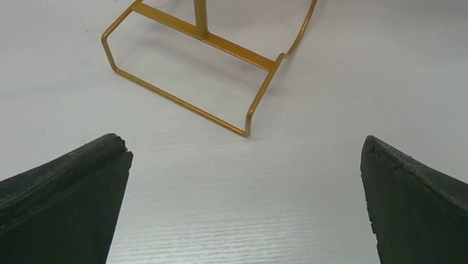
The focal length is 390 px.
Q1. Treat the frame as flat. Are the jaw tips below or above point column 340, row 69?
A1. The jaw tips appear below point column 340, row 69 in the frame.

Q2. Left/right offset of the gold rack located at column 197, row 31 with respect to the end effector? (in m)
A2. It's 0.05 m left.

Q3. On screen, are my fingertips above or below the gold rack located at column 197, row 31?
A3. In the image, the fingertips are below the gold rack located at column 197, row 31.

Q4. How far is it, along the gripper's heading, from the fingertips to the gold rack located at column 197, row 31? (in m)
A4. 0.18 m more.

